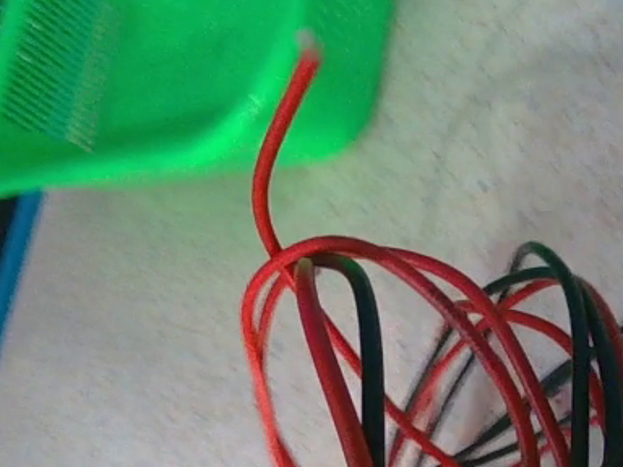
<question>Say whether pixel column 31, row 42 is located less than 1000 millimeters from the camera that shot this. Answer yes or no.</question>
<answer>yes</answer>
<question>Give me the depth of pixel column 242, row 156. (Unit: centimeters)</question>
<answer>33.1 centimeters</answer>
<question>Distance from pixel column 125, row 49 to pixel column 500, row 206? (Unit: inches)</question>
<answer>16.3 inches</answer>
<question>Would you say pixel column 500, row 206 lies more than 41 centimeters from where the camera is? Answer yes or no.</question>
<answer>no</answer>
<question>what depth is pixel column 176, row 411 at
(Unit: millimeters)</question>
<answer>414 millimeters</answer>
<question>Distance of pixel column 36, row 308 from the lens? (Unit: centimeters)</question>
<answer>60.5 centimeters</answer>
